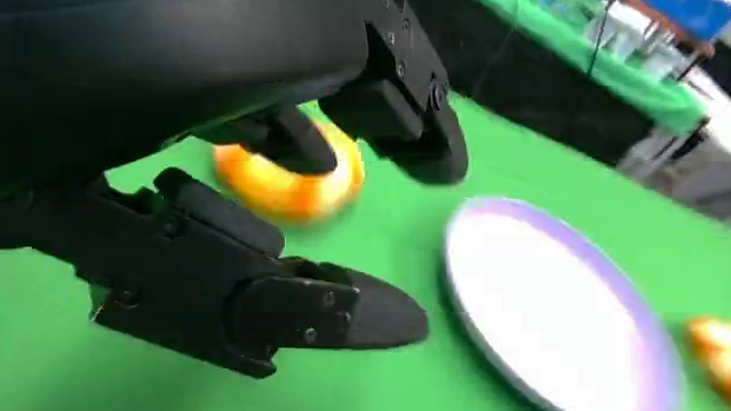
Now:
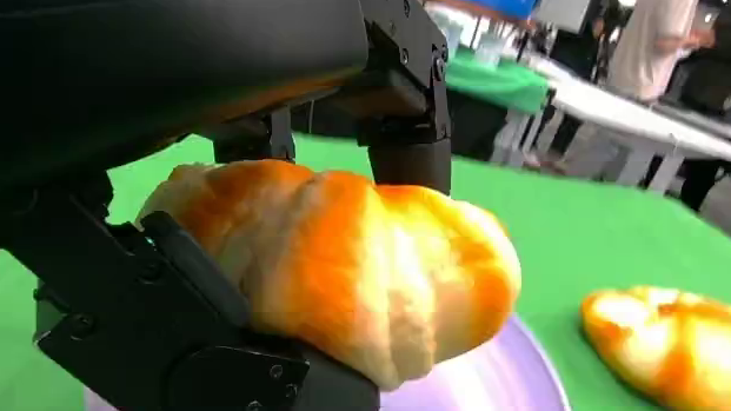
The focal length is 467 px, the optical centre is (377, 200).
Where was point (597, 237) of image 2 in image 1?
[709, 274]
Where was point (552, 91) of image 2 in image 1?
[705, 120]
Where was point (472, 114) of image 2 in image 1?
[617, 120]
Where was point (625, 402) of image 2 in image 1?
[704, 394]
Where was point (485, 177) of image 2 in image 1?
[629, 193]
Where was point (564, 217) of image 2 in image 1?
[686, 248]
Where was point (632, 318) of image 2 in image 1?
[729, 345]
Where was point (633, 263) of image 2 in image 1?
out of view
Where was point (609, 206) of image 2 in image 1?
[725, 250]
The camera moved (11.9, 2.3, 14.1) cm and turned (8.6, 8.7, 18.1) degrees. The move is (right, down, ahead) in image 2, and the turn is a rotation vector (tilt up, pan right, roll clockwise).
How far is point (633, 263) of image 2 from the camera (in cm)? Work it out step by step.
Match in image 1: out of view, so can't triangulate
Depth ≈ 42.9 cm
